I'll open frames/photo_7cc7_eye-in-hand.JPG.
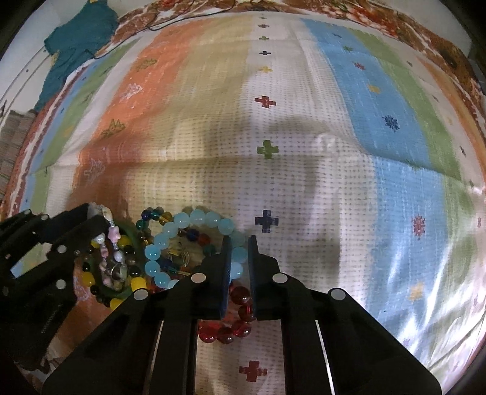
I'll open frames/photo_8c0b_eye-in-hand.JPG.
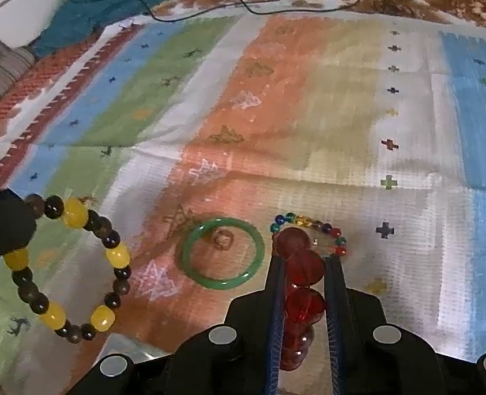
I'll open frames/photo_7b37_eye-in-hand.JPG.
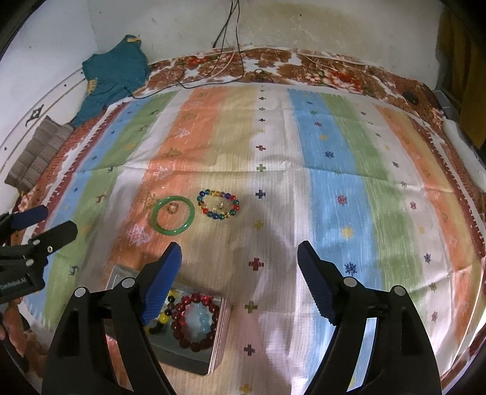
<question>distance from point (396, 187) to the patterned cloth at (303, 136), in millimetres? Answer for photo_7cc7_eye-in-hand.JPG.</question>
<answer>92</answer>
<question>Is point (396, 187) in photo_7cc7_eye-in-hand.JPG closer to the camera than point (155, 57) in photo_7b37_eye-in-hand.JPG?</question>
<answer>Yes</answer>
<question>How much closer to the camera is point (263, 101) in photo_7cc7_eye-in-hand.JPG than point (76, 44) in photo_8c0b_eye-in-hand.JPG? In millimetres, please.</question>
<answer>578</answer>
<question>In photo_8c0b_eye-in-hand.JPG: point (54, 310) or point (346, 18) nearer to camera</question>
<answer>point (54, 310)</answer>
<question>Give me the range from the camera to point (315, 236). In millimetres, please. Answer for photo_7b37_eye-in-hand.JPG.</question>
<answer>255</answer>
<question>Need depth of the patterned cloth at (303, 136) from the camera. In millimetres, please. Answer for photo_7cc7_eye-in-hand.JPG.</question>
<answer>140</answer>
